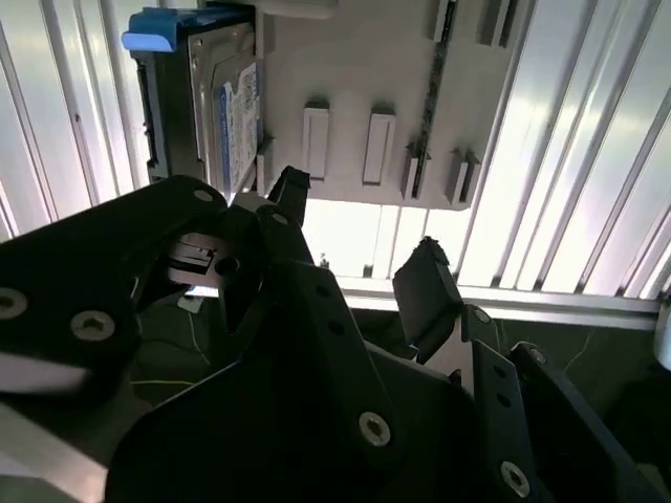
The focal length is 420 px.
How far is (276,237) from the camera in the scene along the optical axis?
10.5 centimetres

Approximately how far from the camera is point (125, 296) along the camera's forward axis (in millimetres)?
67

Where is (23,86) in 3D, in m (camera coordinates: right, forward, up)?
(-0.230, 0.305, 0.121)

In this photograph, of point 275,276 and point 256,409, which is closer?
point 256,409

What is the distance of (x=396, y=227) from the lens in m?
0.359

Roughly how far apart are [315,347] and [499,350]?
2.41 inches

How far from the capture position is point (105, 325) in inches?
2.42

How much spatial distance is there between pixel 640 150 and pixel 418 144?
17.3cm

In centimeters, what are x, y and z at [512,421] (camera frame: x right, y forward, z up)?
(3.4, 7.9, -3.3)

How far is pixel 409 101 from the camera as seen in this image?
29.5cm

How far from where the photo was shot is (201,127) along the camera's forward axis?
0.166 meters

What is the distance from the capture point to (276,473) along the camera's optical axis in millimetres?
61

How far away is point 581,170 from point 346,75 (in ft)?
0.654

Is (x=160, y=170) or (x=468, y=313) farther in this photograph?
(x=160, y=170)

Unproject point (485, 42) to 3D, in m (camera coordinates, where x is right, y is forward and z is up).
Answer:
(0.098, 0.265, 0.133)

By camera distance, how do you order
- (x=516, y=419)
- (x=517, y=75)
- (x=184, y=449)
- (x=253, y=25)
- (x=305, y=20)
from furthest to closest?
(x=517, y=75)
(x=305, y=20)
(x=253, y=25)
(x=516, y=419)
(x=184, y=449)

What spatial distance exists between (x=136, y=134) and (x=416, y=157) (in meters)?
0.215

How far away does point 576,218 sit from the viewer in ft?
1.141

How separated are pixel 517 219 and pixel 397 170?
0.380 ft

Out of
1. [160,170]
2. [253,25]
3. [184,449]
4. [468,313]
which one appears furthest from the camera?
[253,25]

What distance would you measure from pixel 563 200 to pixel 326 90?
0.212 meters

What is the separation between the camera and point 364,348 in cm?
7.8
